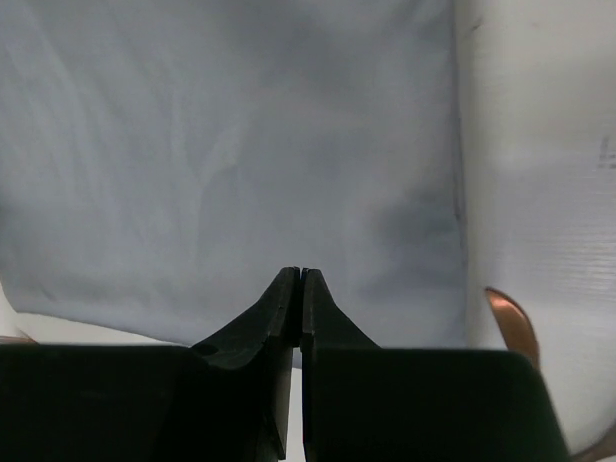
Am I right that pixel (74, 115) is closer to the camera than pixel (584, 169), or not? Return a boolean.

False

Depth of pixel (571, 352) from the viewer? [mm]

191mm

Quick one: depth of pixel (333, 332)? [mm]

86mm

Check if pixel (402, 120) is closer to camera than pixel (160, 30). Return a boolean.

True

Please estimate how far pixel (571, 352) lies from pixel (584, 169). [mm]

94mm

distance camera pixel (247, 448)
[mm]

61mm

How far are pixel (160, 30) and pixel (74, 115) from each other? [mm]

105mm

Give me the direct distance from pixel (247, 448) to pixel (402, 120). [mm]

157mm

